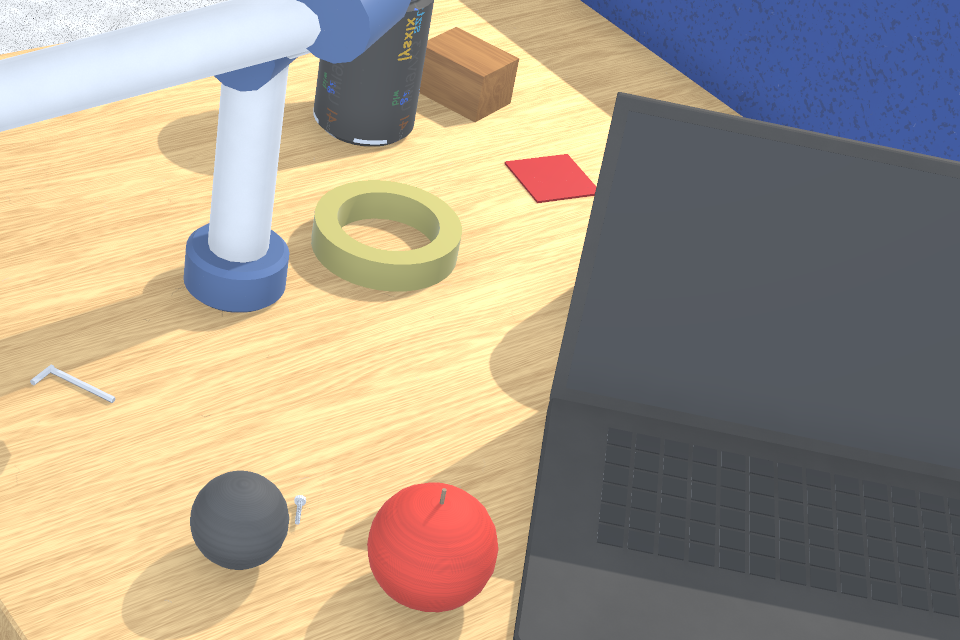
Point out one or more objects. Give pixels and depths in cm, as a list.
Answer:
- hex key [72,381]: 112.9 cm

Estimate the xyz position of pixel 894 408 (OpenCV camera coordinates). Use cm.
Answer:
(27.4, 5.8, 116.4)

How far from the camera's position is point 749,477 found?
114.7 centimetres

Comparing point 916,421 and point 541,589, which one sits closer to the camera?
point 541,589

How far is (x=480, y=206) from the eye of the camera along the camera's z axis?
4.514ft

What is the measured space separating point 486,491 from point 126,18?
6.753ft

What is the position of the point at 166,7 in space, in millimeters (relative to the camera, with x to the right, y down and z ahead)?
(-540, -538, 3035)

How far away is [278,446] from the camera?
111.5cm

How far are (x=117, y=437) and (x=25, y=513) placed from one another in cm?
8.6

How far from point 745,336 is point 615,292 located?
0.296 ft

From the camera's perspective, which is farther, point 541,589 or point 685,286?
point 685,286

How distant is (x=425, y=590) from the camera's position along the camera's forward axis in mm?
984

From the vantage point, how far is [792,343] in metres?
1.153

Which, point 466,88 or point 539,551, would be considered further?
point 466,88

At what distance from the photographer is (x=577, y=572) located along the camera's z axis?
41.36 inches

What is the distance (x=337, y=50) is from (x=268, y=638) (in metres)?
0.354

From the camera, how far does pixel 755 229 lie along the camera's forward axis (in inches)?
44.42

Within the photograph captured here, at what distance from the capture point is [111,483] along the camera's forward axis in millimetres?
1064
